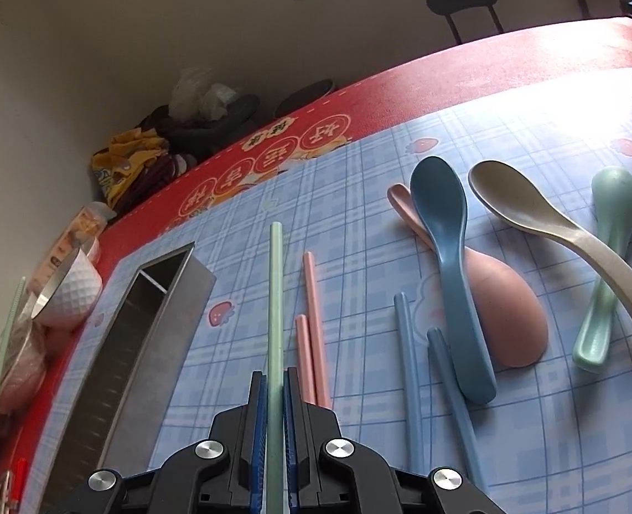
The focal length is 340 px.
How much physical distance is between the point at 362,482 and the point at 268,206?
0.303 m

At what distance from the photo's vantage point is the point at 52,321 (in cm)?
40.3

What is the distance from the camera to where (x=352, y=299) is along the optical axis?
20.5 centimetres

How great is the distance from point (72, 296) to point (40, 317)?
2.70 inches

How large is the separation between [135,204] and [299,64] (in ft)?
2.414

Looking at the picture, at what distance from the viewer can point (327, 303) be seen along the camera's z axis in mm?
213

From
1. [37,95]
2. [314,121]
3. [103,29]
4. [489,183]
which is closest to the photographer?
[489,183]

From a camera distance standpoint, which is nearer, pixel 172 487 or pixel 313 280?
pixel 172 487

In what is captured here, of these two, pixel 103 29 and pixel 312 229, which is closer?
pixel 312 229

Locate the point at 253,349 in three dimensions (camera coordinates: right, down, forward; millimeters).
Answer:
(-41, 61, 219)

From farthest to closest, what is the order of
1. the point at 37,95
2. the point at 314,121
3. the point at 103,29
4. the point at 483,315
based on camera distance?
1. the point at 103,29
2. the point at 37,95
3. the point at 314,121
4. the point at 483,315

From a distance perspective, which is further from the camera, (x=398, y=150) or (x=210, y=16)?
(x=210, y=16)

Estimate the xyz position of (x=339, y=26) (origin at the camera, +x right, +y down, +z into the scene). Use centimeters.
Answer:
(10.5, -78.3, 96.7)

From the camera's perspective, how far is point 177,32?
0.988m

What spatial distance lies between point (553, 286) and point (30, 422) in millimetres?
634

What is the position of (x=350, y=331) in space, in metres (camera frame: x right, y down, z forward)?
(0.020, 0.042, 0.191)

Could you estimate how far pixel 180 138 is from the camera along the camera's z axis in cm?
95.8

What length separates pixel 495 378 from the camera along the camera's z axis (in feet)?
0.396

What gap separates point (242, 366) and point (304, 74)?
114.7cm

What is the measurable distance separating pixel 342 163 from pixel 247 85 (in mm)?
1016

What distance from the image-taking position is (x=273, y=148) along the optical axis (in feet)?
1.486

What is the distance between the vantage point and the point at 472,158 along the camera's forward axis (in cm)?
23.6

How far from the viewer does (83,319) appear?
1.437ft
